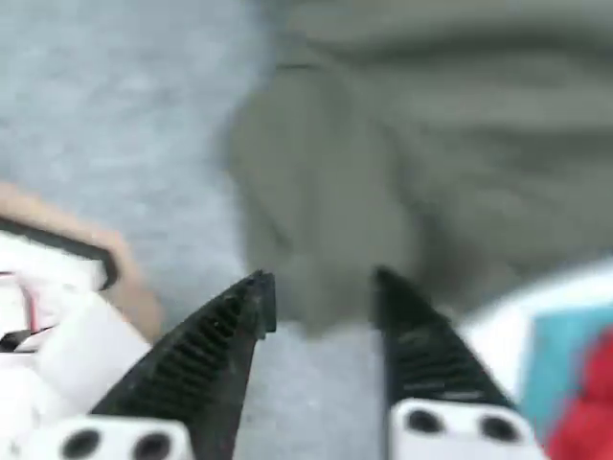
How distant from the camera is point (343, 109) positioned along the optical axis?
0.565ft

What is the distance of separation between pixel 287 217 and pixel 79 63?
0.098 meters

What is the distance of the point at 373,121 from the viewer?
17.4cm

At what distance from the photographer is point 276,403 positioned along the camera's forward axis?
235 millimetres

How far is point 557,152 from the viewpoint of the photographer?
18.3 centimetres

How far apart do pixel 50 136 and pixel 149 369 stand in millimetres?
124

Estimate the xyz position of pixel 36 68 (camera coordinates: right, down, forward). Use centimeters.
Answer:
(-9.7, -5.8, 16.1)

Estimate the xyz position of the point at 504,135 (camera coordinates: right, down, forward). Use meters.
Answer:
(0.083, -0.037, 0.179)

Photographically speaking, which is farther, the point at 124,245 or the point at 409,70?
the point at 124,245

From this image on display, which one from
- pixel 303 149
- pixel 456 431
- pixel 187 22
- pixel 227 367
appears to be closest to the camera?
pixel 456 431

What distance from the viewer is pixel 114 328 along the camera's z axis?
6.94 inches

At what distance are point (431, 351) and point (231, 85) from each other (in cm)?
12.1

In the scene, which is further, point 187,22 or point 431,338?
point 187,22

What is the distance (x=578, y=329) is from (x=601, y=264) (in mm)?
38

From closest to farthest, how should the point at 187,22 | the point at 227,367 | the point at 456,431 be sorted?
the point at 456,431 < the point at 227,367 < the point at 187,22

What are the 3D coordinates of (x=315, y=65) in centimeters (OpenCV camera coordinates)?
(0.5, -6.0, 16.5)

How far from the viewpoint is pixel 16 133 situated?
17.0cm

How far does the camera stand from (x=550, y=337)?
185 mm

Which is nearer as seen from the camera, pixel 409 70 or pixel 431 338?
pixel 431 338

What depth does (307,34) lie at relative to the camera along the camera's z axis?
16.0 centimetres

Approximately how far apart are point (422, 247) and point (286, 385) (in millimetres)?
102

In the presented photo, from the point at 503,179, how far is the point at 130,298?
0.175m

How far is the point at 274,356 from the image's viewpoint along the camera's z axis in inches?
8.70
